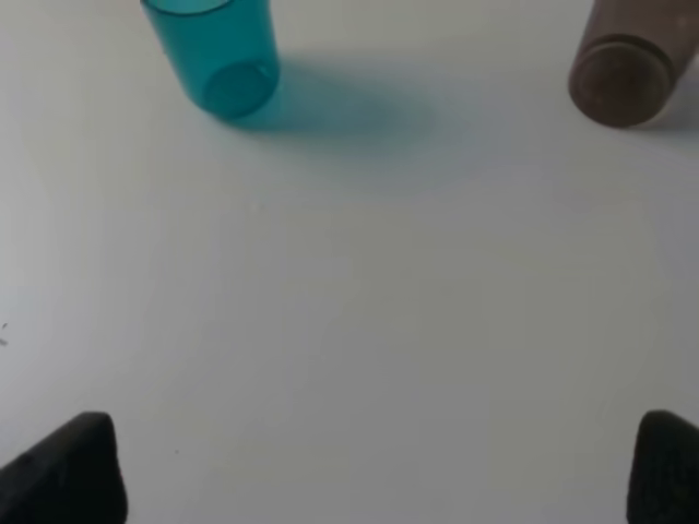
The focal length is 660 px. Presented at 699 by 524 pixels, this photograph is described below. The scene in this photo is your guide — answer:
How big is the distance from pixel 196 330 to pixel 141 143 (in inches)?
5.21

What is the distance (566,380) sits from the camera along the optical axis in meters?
0.361

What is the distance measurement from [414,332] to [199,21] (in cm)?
20.4

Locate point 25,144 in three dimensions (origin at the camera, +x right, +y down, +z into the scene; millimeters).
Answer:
(-209, -76, 430)

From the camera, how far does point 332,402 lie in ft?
1.187

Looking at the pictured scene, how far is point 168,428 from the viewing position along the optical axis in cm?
36.1

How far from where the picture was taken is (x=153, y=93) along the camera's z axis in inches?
17.36

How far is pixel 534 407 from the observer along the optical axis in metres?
0.356

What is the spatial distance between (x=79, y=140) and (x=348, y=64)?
181mm

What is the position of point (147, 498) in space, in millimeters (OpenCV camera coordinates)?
(-106, 122, 347)

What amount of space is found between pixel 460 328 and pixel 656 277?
117mm

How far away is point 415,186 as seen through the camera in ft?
1.348

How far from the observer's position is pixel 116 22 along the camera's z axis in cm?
46.2

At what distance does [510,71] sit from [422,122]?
2.74 inches

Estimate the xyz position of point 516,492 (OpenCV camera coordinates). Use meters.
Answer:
(0.083, 0.117, 0.341)

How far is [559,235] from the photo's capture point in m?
0.395

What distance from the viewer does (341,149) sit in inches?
16.63

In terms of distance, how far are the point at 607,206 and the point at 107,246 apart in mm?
301
